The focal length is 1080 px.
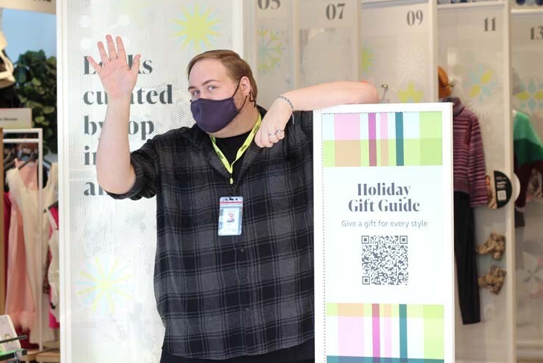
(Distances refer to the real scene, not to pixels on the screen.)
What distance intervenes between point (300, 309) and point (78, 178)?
1.41 meters

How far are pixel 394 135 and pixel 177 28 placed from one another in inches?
58.6

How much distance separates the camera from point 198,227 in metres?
3.16

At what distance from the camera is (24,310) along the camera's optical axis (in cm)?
786

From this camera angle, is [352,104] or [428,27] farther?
[428,27]

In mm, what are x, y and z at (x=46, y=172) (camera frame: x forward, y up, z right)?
(8876, 70, -1850)

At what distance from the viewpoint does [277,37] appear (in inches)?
243

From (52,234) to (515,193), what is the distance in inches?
130

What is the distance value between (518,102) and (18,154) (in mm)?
3777

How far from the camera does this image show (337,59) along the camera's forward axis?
21.4 ft

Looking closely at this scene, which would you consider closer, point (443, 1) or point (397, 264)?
point (397, 264)

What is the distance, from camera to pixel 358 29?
6.42 m

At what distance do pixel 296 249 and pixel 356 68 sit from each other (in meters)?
3.34

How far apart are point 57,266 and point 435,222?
5278mm

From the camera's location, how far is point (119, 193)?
10.4 ft

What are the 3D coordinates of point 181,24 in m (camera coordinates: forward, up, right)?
(4.22, 0.62, -0.35)

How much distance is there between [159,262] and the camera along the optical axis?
3.20 m

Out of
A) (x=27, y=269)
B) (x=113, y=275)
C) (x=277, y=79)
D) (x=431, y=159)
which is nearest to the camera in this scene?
(x=431, y=159)

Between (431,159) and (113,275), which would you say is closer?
(431,159)

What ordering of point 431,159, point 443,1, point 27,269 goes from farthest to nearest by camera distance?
point 443,1 > point 27,269 > point 431,159

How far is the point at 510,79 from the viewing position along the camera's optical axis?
285 inches

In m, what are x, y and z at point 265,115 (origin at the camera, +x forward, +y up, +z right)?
(3.14, 0.19, -0.02)

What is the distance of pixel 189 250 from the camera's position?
315 cm
